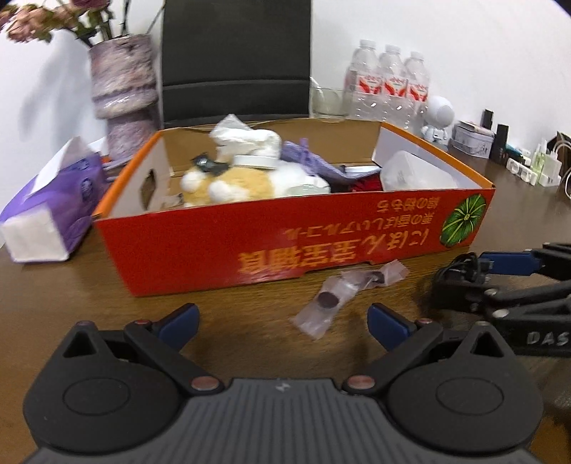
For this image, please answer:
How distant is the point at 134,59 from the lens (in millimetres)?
318

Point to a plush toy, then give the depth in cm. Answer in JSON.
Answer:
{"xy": [246, 178], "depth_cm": 20.2}

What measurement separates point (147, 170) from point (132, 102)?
23.7 centimetres

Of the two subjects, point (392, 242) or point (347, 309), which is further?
point (392, 242)

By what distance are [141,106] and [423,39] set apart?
24.60 inches

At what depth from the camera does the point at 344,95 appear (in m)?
0.49

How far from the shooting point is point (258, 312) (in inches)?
6.70

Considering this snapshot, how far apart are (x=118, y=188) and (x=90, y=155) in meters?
0.13

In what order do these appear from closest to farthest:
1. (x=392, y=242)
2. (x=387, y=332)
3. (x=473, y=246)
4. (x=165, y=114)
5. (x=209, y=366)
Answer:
(x=387, y=332) < (x=209, y=366) < (x=392, y=242) < (x=473, y=246) < (x=165, y=114)

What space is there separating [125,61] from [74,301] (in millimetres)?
387

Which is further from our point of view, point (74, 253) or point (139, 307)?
point (74, 253)

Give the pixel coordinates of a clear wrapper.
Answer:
(343,296)

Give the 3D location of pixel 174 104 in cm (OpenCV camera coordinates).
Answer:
(-18.0, -22.5, 37.5)

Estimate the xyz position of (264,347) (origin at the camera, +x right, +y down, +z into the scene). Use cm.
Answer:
(-1.1, 6.4, 15.0)

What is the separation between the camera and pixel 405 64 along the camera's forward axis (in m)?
0.46

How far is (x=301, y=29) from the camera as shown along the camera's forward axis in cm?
32.9

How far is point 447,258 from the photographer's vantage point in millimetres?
215

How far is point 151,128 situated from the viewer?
1.404ft

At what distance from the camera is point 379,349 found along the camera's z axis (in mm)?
146
